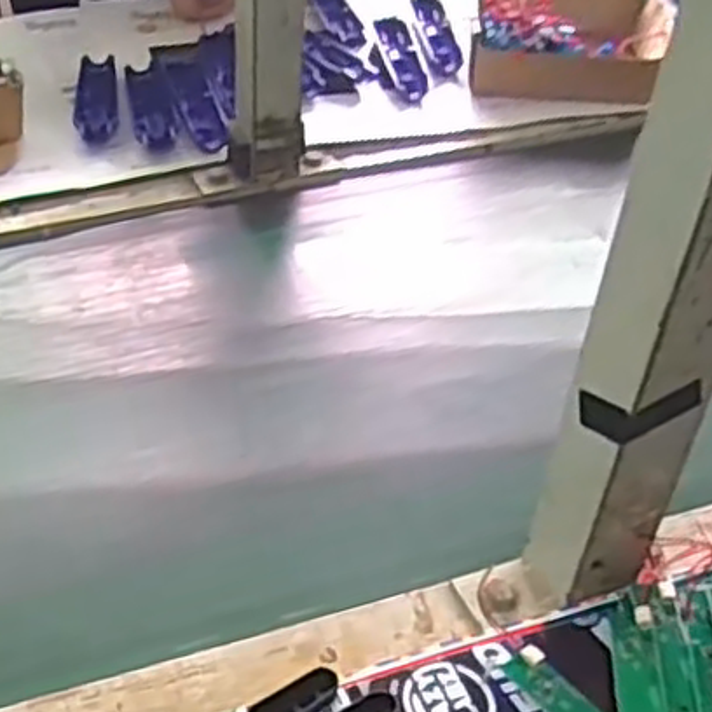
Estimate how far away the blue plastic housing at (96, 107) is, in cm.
94.1
